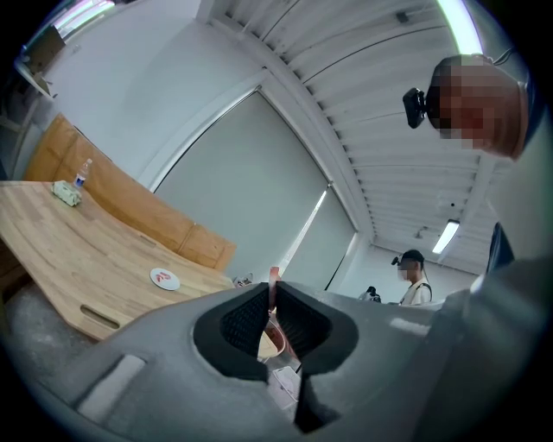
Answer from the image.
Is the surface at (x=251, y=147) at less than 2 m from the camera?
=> Yes.
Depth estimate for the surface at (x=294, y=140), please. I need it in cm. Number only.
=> 161.5
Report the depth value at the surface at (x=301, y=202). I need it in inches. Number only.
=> 73.2
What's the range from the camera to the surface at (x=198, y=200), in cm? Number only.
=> 108.3
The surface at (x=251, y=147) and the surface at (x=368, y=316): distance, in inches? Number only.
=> 60.5
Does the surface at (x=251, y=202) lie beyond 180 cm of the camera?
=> No.
